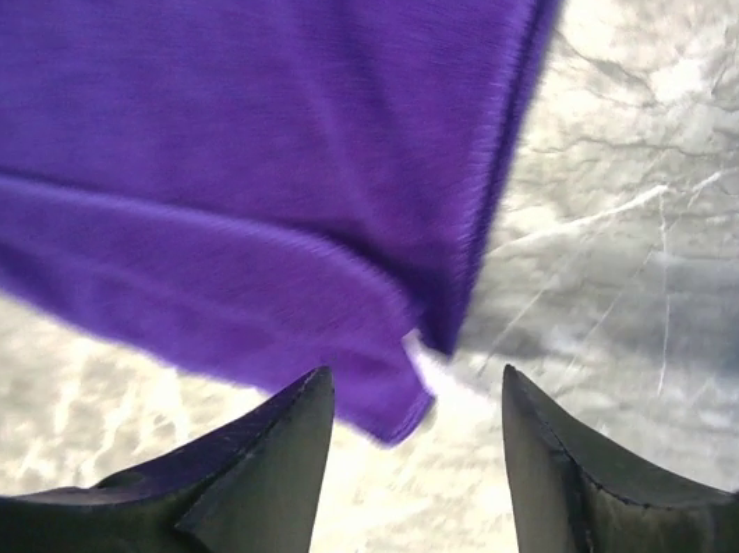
Q: fingers to the purple towel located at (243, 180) how far
A: ~3.7 inches
